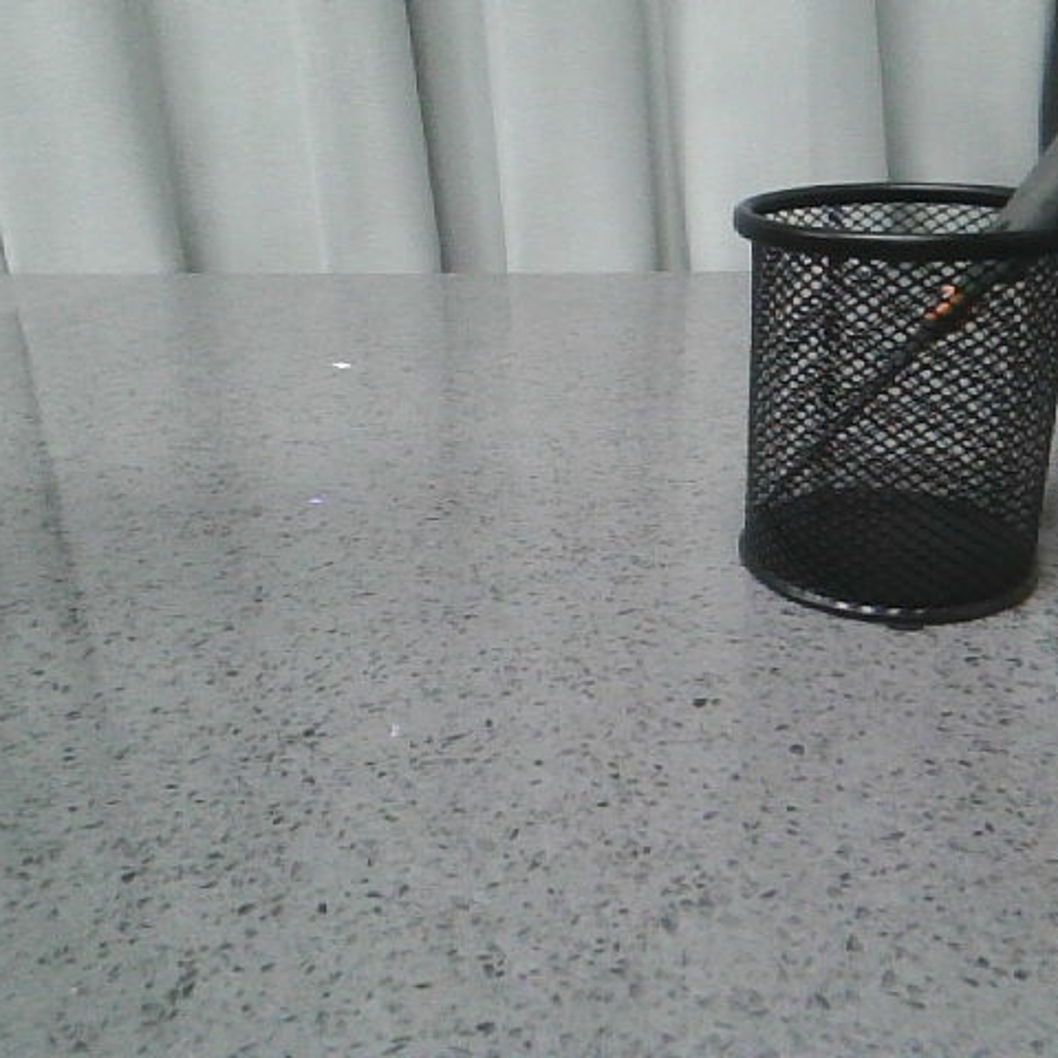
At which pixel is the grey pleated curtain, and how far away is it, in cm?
(84, 137), 63.7 cm
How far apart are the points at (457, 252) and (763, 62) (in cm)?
22.8
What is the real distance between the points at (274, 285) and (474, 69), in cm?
19.0
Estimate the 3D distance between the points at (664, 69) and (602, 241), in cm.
11.9
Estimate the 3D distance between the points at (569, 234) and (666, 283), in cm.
9.2
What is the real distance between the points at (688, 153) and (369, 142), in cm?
19.1
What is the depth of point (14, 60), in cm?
62.1
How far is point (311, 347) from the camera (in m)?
0.73
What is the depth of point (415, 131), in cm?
65.0
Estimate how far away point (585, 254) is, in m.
0.67
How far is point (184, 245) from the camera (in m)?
0.69
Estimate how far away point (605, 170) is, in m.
0.65
